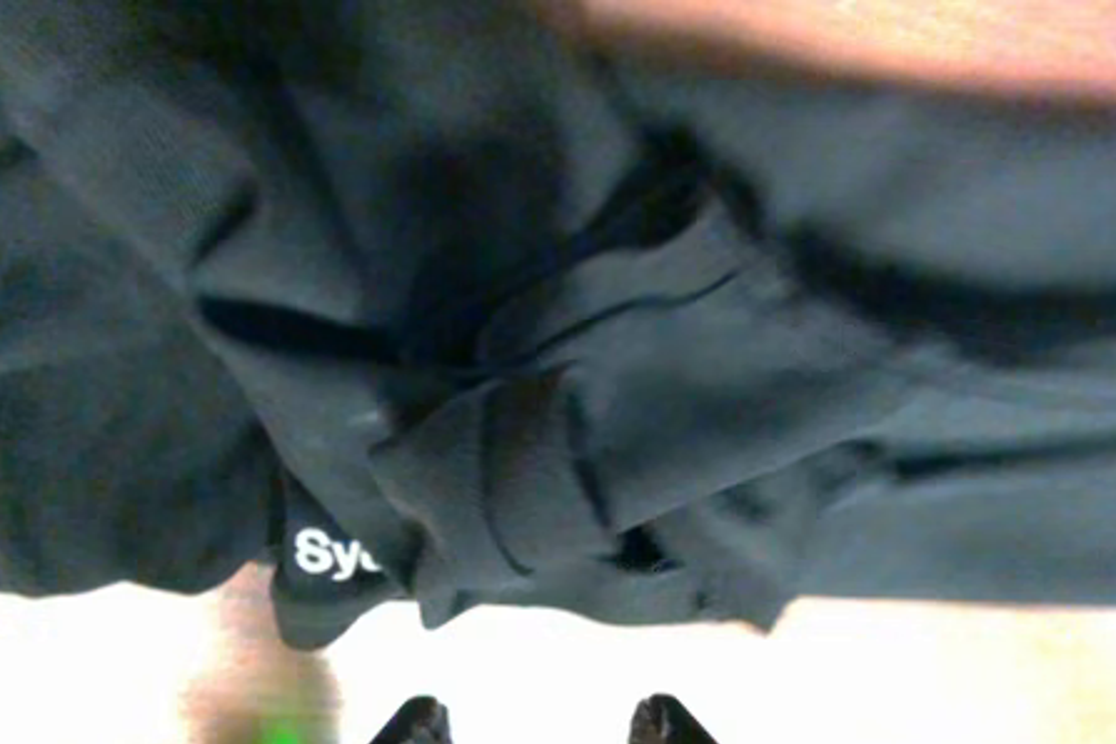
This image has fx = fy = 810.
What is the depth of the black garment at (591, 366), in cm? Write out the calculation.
Actual size ≈ 13.9 cm
Endpoints: (591, 61), (591, 615)
Size in the image = 615 − 61 = 554 px
Distance = focal length × actual size / size in the image = 810 × 13.9 / 554 = 20.3 cm
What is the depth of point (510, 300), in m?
0.169
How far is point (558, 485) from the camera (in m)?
0.137
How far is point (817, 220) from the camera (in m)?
0.200
